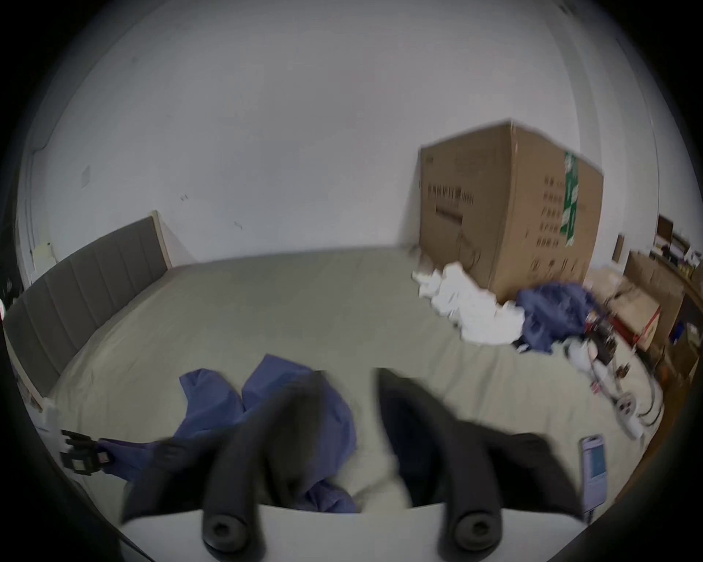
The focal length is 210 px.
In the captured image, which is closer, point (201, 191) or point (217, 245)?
point (201, 191)

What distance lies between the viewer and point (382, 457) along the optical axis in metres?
0.215

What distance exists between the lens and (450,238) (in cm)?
66.8

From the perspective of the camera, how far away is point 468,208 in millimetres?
531

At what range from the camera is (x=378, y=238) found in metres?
1.018

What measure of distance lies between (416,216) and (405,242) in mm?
144

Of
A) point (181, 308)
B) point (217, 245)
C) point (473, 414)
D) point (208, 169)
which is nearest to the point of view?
point (473, 414)

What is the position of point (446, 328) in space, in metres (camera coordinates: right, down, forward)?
(0.217, 0.109, 0.440)

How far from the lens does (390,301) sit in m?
0.561

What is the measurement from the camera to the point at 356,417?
274 millimetres

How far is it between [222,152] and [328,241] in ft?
2.410

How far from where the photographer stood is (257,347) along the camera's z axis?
0.419m

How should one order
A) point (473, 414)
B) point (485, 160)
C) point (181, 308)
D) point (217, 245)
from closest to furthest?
point (473, 414) < point (485, 160) < point (181, 308) < point (217, 245)

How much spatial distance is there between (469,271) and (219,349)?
0.704m

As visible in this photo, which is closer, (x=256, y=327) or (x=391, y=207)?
(x=256, y=327)

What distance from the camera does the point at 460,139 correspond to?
48.6 centimetres

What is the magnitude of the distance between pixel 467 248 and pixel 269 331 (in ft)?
1.968

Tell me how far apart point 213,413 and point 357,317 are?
375 millimetres

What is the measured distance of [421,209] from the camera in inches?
36.50

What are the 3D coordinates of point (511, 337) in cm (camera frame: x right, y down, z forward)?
(35.6, 12.5, 36.5)

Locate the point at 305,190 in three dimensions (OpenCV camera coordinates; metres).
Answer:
(-0.214, -0.425, 0.901)

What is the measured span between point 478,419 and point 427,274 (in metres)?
0.497

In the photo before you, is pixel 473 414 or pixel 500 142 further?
pixel 500 142
